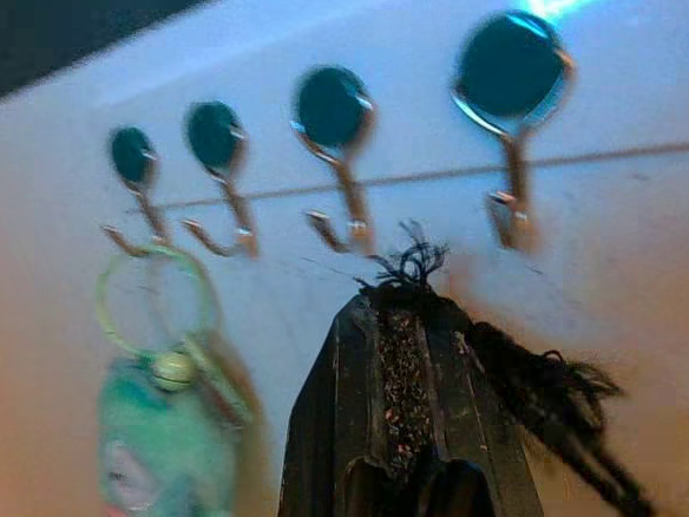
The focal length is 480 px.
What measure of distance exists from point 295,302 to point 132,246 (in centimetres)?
7.5

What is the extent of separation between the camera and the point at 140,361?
0.167 metres

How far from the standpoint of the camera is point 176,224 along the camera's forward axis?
0.536ft

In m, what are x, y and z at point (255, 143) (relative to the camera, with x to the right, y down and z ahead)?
(-0.025, -0.032, 0.133)

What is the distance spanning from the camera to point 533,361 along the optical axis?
0.105 m

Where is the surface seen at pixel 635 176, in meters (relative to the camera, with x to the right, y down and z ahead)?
(0.055, -0.015, 0.090)

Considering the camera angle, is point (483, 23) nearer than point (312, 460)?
No

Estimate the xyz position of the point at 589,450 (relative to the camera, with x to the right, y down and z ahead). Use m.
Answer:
(0.052, 0.041, 0.103)

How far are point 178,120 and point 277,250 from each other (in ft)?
0.168

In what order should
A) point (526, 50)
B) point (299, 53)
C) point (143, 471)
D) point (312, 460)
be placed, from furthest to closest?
point (143, 471), point (299, 53), point (526, 50), point (312, 460)

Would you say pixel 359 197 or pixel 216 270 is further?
pixel 216 270

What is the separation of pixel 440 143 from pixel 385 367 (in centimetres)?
5.3

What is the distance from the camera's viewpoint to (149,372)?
0.528 ft

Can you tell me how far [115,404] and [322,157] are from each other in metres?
0.113

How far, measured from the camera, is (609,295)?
0.100 m

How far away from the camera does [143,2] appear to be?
143 millimetres

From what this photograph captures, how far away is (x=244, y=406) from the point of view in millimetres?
167

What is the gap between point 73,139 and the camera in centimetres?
17.8

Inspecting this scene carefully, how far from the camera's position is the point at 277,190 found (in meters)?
0.135

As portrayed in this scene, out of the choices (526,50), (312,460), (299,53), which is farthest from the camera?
(299,53)

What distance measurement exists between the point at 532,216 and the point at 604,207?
1.4cm

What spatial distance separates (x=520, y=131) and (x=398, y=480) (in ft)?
0.230

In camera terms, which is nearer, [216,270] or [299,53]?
[299,53]
